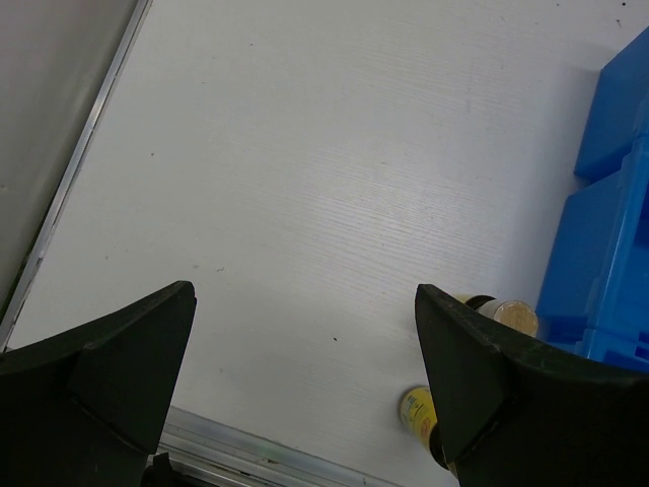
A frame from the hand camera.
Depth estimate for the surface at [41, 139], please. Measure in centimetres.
approximately 42.6 centimetres

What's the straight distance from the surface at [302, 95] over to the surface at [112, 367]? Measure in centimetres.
approximately 38.4 centimetres

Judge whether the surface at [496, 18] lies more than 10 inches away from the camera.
yes

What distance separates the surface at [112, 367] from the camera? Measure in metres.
approximately 0.094 metres

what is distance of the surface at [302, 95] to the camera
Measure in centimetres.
approximately 42.5 centimetres

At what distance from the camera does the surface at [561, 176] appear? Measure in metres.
approximately 0.406 metres

